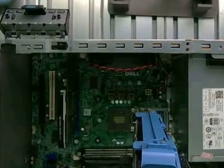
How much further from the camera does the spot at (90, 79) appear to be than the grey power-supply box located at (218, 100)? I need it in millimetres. 153 millimetres.
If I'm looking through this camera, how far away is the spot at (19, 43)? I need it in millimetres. 305 millimetres.
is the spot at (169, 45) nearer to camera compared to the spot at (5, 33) Yes.
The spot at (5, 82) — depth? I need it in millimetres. 340 millimetres.
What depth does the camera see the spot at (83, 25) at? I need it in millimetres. 468 millimetres.
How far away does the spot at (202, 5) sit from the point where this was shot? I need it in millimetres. 408 millimetres.
